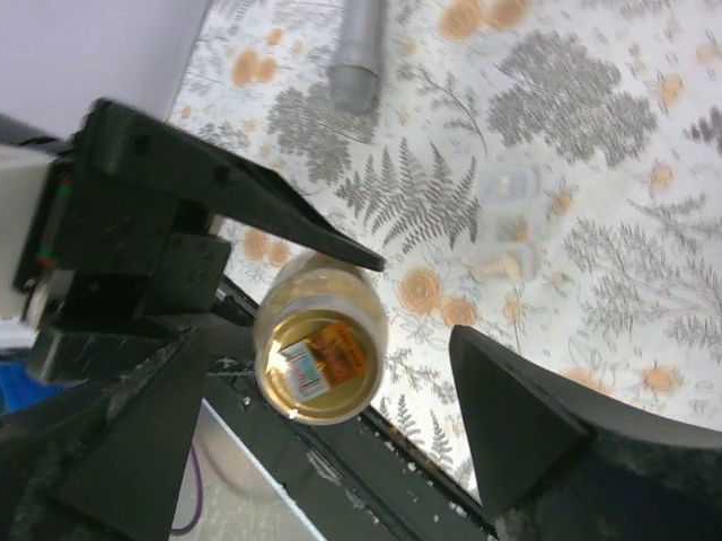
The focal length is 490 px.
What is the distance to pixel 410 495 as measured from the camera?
1.357 ft

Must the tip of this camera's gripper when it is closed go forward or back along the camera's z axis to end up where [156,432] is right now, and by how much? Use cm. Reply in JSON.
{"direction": "back", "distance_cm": 4.5}

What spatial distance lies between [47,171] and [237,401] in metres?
0.420

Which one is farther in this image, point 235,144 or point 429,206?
point 235,144

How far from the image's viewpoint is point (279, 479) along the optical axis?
49.2 cm

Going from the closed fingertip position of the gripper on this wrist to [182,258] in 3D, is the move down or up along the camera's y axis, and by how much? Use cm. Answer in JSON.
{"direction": "up", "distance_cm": 2.5}

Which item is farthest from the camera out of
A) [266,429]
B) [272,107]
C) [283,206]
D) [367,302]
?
[272,107]

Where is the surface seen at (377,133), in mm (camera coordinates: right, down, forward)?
(15, -130, 467)

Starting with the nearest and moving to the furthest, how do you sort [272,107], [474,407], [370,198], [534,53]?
[474,407] → [534,53] → [370,198] → [272,107]

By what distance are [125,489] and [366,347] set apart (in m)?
0.078

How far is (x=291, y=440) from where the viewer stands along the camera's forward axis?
1.600ft

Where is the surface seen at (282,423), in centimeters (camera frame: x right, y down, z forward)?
(-8.1, 15.7, 49.6)

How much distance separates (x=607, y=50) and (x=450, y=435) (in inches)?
12.29

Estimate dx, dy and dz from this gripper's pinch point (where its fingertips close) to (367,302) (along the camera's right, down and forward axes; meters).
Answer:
(0.012, -0.009, 0.021)

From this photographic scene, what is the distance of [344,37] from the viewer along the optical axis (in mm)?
449

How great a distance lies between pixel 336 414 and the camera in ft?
0.499

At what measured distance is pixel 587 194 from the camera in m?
0.358

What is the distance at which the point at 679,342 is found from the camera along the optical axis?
320 mm

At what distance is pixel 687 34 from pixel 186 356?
0.376 metres

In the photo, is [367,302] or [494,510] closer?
[494,510]

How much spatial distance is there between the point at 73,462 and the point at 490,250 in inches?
13.97

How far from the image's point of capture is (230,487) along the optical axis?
0.535 m

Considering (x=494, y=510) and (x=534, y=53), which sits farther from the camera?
(x=534, y=53)

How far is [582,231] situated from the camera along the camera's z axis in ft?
1.173

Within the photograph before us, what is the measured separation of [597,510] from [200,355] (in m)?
0.107

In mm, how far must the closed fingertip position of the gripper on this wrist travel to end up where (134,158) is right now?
86

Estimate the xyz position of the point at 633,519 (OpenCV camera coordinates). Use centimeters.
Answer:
(3.5, 3.2, 6.3)
